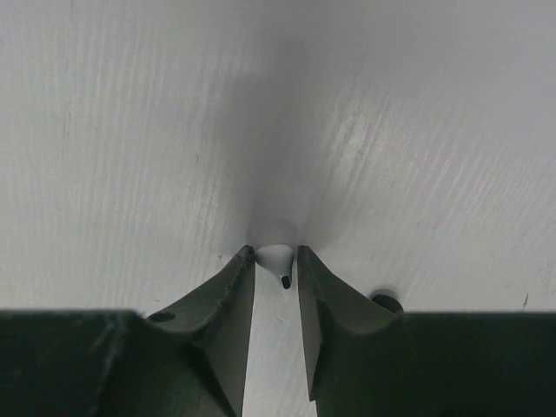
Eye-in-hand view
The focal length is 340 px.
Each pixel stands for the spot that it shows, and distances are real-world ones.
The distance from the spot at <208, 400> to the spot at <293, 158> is 0.092 m.
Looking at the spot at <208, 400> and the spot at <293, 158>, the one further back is the spot at <293, 158>.
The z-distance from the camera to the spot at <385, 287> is 0.161 m.
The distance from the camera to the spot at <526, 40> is 0.115 m.
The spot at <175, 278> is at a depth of 0.159 m.
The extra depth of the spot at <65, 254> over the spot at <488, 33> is 0.040 m.
